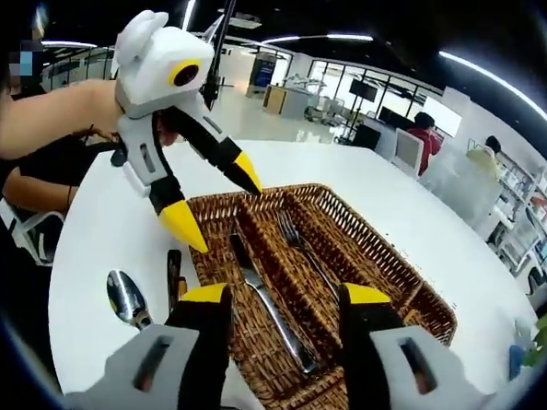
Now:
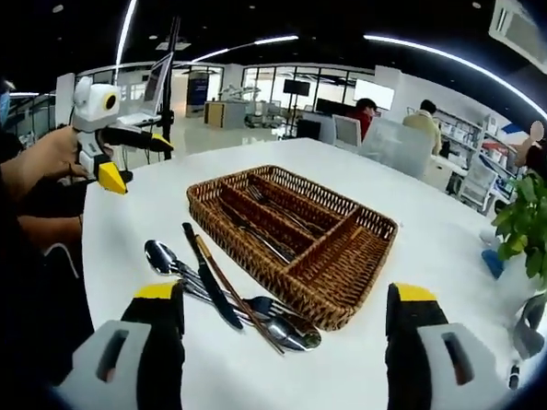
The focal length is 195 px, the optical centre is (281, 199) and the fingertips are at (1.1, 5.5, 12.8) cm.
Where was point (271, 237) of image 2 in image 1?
[287, 312]
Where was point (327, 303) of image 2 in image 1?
out of view
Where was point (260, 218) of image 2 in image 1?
[278, 280]
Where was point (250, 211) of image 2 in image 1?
[268, 264]
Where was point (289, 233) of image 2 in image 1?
[312, 322]
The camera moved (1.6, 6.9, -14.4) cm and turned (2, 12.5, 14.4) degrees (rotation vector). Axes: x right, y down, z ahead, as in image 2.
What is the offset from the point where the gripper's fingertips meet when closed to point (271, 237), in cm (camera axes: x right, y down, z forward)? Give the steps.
Match in image 1: (287, 312)
Lens distortion: too large to triangulate
Depth ≈ 33.5 cm
Right of the camera ≈ -1.9 cm
Down from the camera ≈ 6.6 cm
From the fingertips = (right, down, depth) − fingertips = (-1.9, 6.6, 33.5) − (1.1, 5.5, 12.8) = (-3.0, 1.1, 20.7) cm
If I closed now, would that point be between the fingertips? no
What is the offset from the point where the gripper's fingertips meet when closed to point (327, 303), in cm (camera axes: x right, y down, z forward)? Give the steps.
Match in image 1: out of view, so can't triangulate
Depth ≈ 18.0 cm
Right of the camera ≈ 4.8 cm
Down from the camera ≈ 10.9 cm
From the fingertips = (right, down, depth) − fingertips = (4.8, 10.9, 18.0) − (1.1, 5.5, 12.8) = (3.7, 5.4, 5.2) cm
If I closed now, would that point be between the fingertips? no
